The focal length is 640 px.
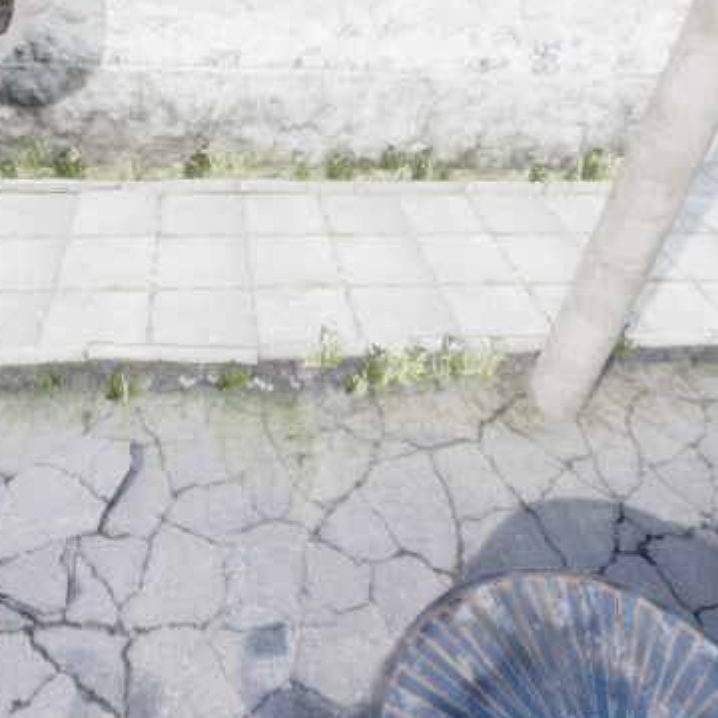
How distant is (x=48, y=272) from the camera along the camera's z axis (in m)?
6.24

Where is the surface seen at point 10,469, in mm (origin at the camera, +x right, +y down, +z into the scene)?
(-2582, 805, 4556)

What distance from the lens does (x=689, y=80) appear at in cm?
389

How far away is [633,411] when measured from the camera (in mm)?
5954

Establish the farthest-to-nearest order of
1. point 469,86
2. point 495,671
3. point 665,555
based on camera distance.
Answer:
1. point 469,86
2. point 665,555
3. point 495,671

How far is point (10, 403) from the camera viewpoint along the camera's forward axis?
498 centimetres

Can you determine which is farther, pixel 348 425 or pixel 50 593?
pixel 348 425

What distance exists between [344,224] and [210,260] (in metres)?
1.78

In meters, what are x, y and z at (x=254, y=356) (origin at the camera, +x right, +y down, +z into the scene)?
(-0.96, -0.05, 5.64)

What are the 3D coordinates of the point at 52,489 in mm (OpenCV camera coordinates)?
(-2198, 917, 4450)

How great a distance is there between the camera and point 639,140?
14.1ft

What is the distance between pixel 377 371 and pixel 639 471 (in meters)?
2.19

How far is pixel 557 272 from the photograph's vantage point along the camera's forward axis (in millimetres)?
7454

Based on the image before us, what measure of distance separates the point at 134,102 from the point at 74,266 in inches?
98.7

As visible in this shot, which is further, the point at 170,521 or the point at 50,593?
the point at 170,521

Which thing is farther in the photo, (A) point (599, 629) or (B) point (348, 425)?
(B) point (348, 425)

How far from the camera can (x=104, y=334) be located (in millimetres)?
5710

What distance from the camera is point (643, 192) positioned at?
4.38m

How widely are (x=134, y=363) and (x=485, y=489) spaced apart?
3097mm

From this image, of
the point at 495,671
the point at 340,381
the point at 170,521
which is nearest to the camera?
the point at 495,671

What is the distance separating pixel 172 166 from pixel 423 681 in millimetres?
7053

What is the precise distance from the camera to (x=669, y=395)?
618 cm

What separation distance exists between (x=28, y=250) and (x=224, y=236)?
2131 millimetres
